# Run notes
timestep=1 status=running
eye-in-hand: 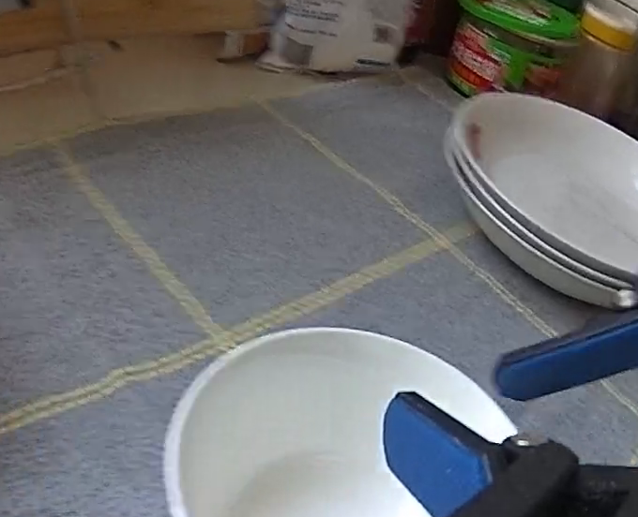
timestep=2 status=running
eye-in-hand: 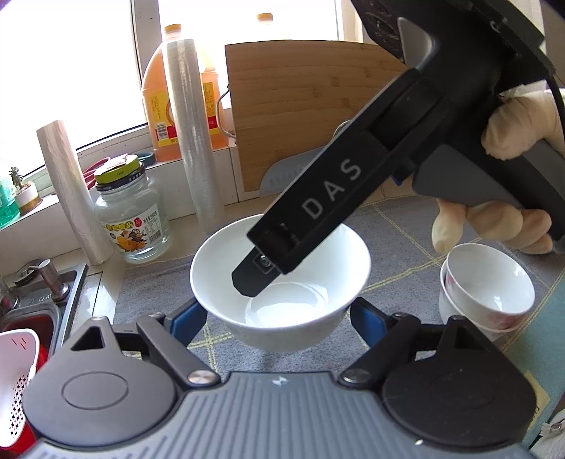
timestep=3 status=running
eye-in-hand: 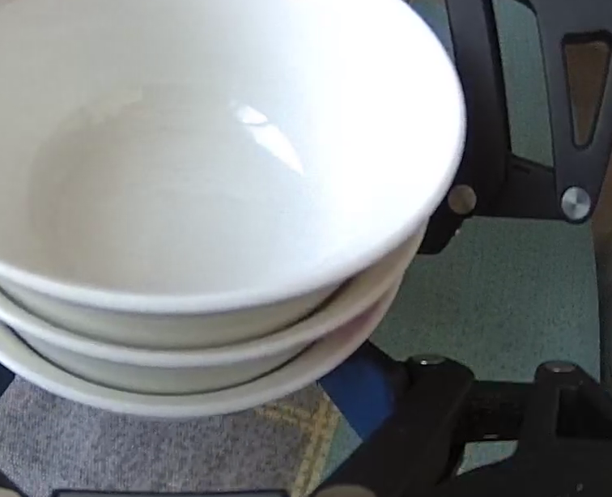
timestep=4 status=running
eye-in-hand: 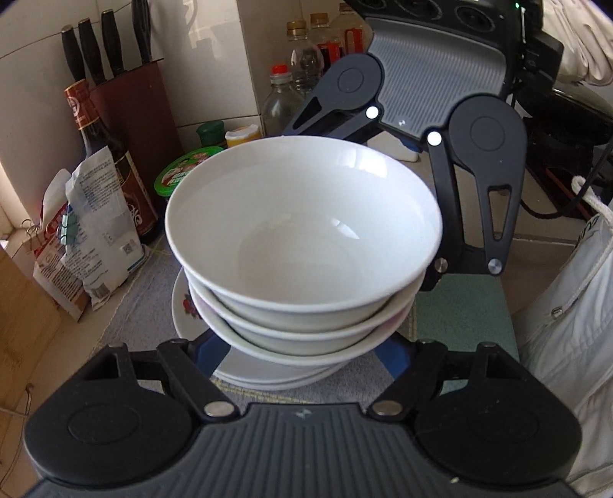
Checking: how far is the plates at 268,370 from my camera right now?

17.8 centimetres

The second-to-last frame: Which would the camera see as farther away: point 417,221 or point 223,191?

point 223,191

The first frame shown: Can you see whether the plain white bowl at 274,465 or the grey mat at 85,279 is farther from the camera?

the grey mat

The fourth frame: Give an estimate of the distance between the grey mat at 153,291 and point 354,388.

23.6 centimetres

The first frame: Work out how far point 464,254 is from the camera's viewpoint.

37.4 centimetres

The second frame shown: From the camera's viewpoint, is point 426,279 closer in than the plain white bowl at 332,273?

no

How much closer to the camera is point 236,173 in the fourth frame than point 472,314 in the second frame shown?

3.8 centimetres

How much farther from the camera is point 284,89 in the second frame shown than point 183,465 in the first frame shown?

18.8 centimetres

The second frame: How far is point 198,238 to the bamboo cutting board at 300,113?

25.5 centimetres

